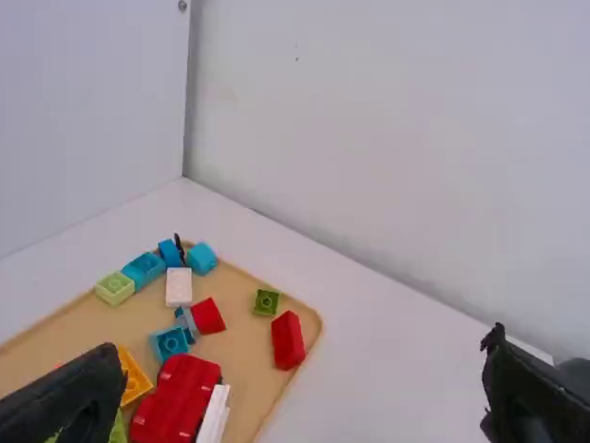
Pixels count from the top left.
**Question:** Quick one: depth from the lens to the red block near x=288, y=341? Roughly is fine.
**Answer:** 0.43 metres

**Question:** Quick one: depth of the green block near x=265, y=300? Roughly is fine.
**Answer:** 0.50 metres

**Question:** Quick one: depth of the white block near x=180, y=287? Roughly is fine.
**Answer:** 0.49 metres

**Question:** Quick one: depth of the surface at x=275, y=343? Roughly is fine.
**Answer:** 0.45 metres

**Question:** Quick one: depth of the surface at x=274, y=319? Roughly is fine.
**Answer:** 0.47 metres

